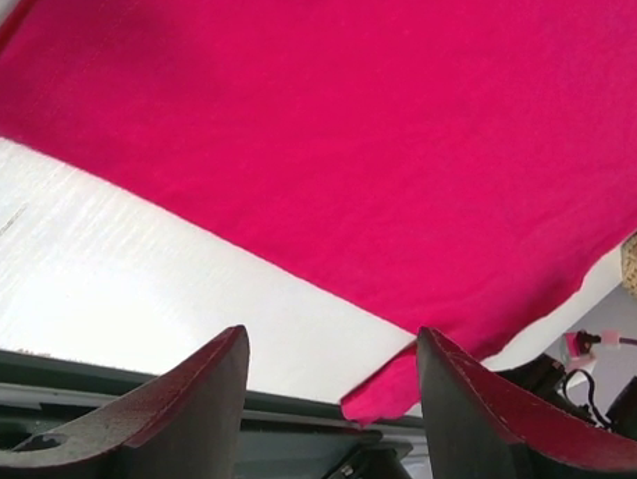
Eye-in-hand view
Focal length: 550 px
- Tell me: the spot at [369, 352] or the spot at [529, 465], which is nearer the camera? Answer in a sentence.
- When the spot at [369, 352] and the spot at [529, 465] are compared by distance to the camera, the closer is the spot at [529, 465].
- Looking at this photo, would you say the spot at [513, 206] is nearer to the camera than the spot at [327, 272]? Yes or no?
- No.
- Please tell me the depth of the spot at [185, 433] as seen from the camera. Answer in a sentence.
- The camera depth at the spot at [185, 433] is 8.5 centimeters.
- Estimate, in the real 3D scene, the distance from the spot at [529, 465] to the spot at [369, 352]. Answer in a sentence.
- Measured point to point, the spot at [529, 465] and the spot at [369, 352] are 38.5 centimeters apart.
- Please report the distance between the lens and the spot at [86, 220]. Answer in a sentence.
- From where the picture was taken, the spot at [86, 220] is about 19.9 centimeters away.
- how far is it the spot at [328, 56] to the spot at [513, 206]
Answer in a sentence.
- From the spot at [328, 56] to the spot at [513, 206] it is 23.8 centimeters.
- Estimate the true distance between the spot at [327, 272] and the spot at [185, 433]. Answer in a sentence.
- Going straight from the spot at [327, 272] to the spot at [185, 433] covers 22.8 centimeters.
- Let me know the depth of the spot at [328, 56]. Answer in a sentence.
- The distance from the camera to the spot at [328, 56] is 21.1 centimeters.
